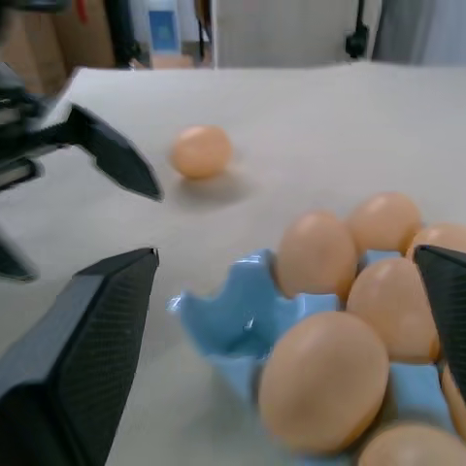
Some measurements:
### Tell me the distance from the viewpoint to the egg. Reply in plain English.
0.129 meters or so.

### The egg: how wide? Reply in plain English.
About 0.042 meters.

